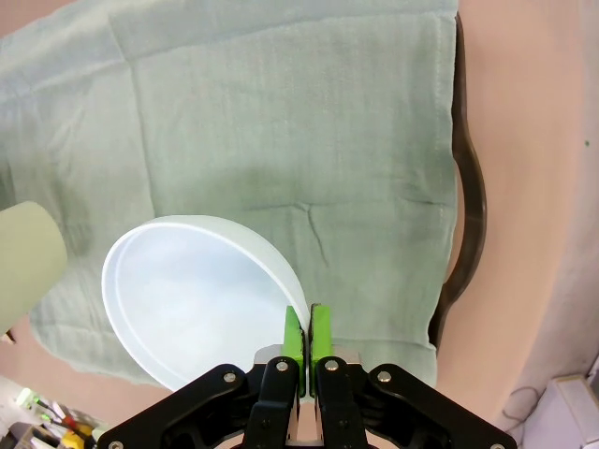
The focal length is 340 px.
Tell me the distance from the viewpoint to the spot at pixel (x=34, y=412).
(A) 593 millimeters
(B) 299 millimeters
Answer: (A)
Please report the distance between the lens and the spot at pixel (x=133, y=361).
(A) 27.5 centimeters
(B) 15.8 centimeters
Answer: (A)
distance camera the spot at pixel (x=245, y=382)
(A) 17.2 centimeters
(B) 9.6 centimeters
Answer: (B)
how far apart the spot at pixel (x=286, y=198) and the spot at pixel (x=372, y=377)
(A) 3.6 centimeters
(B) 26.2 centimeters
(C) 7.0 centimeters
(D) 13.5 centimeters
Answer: (D)
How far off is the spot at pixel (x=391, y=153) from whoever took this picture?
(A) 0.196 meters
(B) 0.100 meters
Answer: (A)
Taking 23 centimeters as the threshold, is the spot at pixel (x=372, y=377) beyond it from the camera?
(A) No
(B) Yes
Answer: (A)
